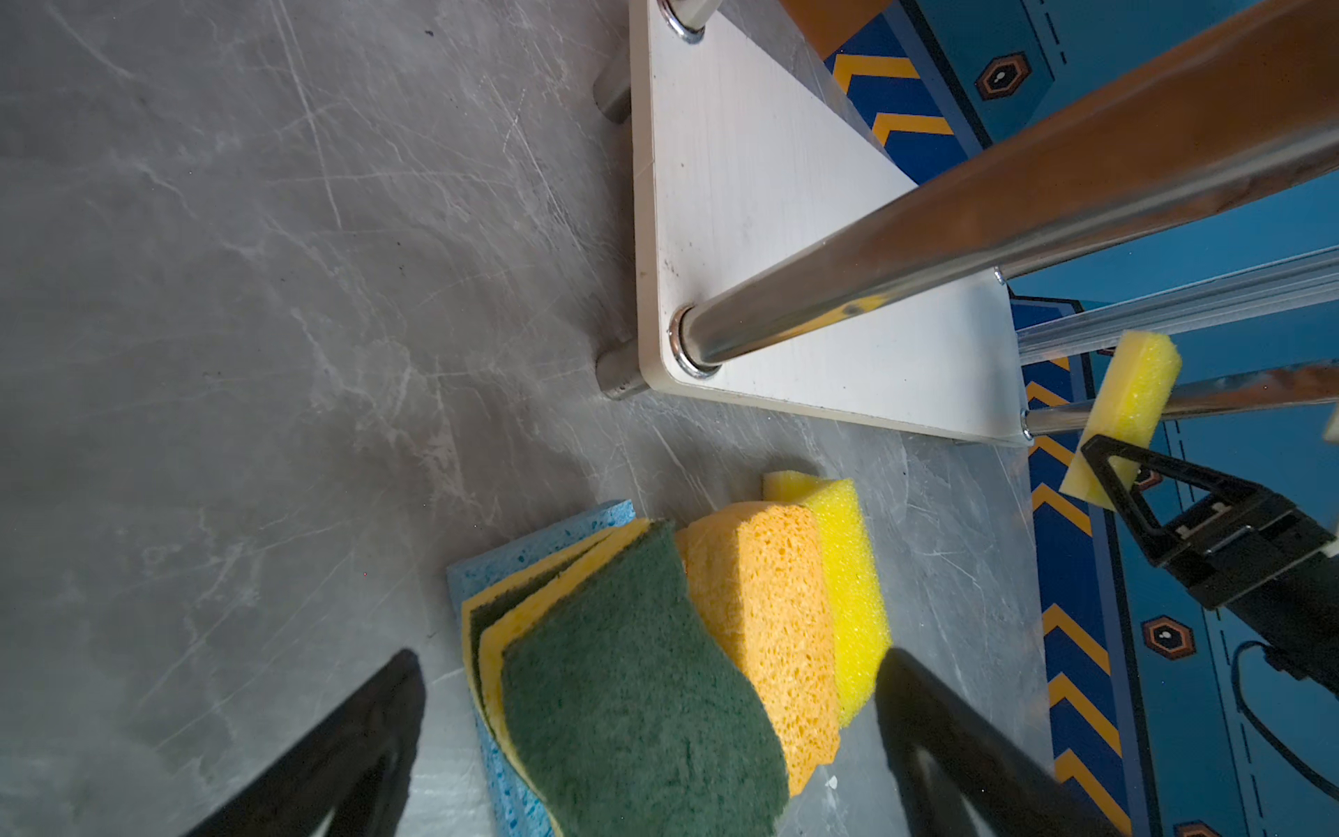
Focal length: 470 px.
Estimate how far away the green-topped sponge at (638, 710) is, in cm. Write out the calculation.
True span ~ 7.4 cm
Endpoints: (519, 771), (731, 663)
Span in pixels = sqrt((731 - 519)**2 + (771 - 663)**2) = 238 px
Distance = focal length * true span / span in pixels = 470 * 7.4 / 238 = 14.6 cm
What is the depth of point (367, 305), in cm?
18.4
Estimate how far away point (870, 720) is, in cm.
34.5
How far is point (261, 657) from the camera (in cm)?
15.0
